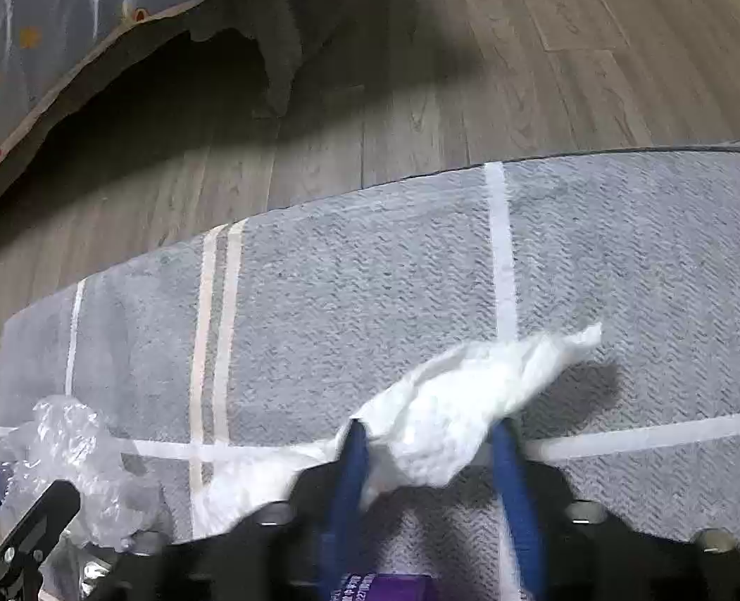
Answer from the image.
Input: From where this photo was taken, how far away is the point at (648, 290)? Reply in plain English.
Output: It's 12.6 cm away.
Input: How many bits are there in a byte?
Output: Eight bits
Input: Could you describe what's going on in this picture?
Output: A gripper with dark fingers is positioned over a crumpled white tissue or cloth lying on a grey, striped fabric surface. Crumpled clear plastic sits off to the left, and part of a purple item shows at the bottom. Wood-look flooring and some hanging patterned fabric are visible beyond.
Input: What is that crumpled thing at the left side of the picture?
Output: It looks like a crumpled piece of clear plastic.
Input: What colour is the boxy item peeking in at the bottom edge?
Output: It is purple.
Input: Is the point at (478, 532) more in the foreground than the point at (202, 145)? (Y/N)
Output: Y
